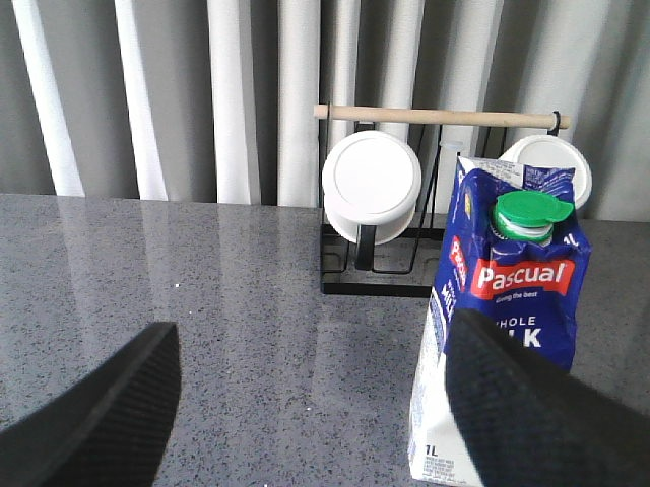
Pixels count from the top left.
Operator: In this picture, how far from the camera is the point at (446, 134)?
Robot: 60.2 centimeters
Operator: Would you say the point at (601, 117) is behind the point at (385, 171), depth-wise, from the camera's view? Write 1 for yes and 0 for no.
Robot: 1
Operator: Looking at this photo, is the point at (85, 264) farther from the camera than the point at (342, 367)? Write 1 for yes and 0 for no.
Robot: 1
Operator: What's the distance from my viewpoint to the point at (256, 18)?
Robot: 59.1 centimeters
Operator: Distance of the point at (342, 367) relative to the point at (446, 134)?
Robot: 32.2 centimeters
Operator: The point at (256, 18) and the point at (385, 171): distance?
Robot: 28.8 centimeters
